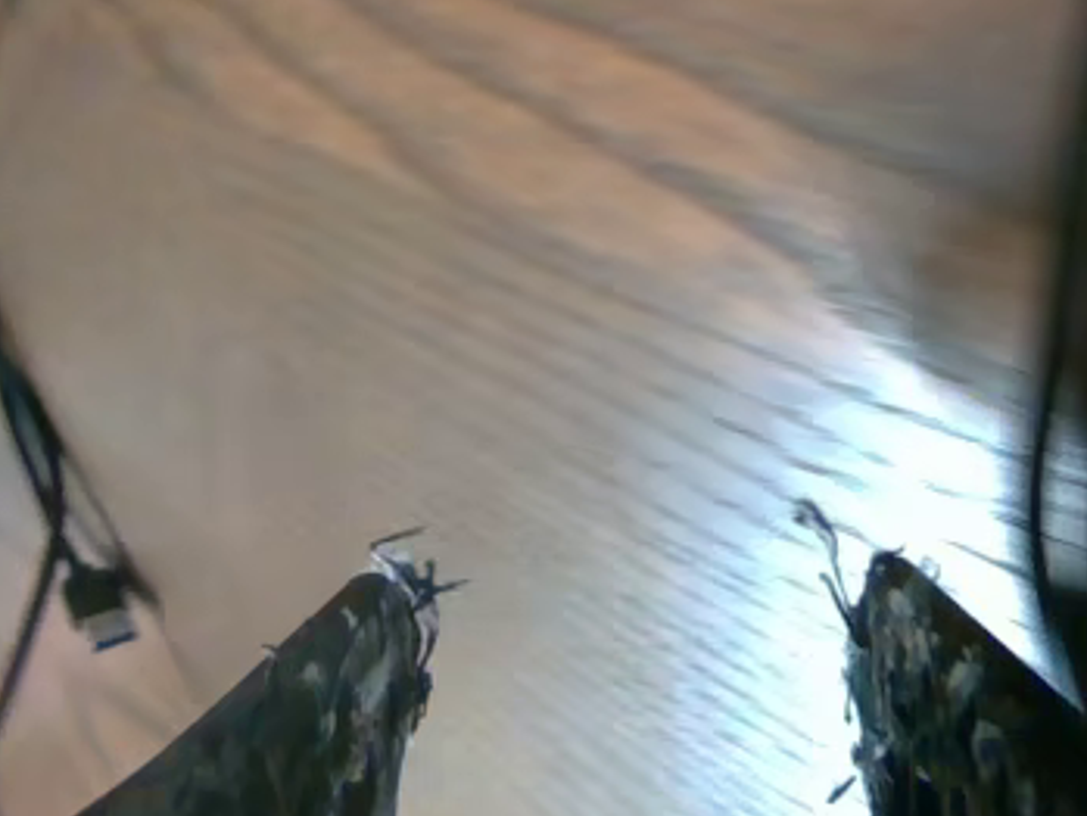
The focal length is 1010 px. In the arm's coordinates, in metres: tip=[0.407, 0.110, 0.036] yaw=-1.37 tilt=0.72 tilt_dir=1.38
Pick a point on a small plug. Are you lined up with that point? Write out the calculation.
Small plug: pixel (98, 587)
Where the gripper would land if lowered vertically: (838, 519)
Error right in the picture ≈ -0.229 m
Error up in the picture ≈ -0.081 m
Picture right, in the arm's axes = (cos(yaw), sin(yaw)) = (cos(-1.37), sin(-1.37)) = (0.199, -0.980)
Picture up, in the arm's axes = (-sin(yaw), cos(yaw)) = (0.980, 0.199)
Move = error right · picture right + error up · picture up = -0.229 · (0.199, -0.980) + (-0.081) · (0.980, 0.199) = (-0.125, 0.208) m
Target = tip + move = (0.407, 0.110) + (-0.125, 0.208) = (0.282, 0.318) m
Length of the move = √((-0.125)² + 0.208²) = 0.243 m
Lined up (within 0.02 m)? 0.243 ≥ 0.02, so no
